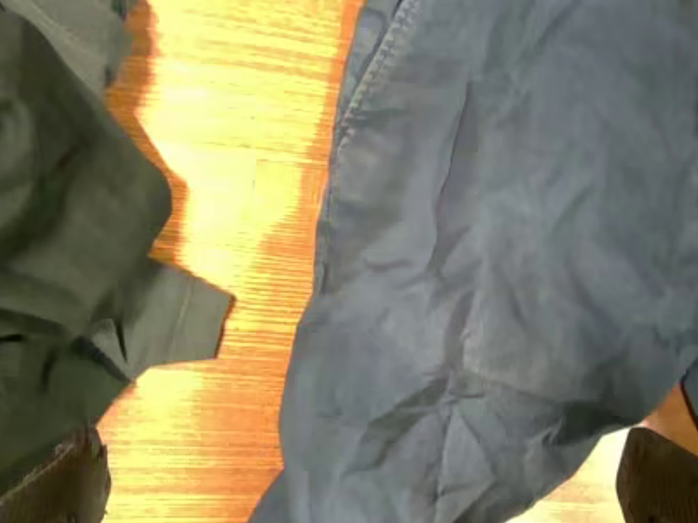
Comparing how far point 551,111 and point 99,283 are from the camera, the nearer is point 99,283.
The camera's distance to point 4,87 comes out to 21.2 centimetres.
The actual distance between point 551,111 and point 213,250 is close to 21.4 centimetres.
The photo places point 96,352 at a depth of 27.7 centimetres.
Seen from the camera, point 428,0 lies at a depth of 31.2 centimetres.
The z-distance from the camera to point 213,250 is 30.1 centimetres.
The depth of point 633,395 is 33.4 centimetres.
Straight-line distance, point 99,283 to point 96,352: 4.7 centimetres.
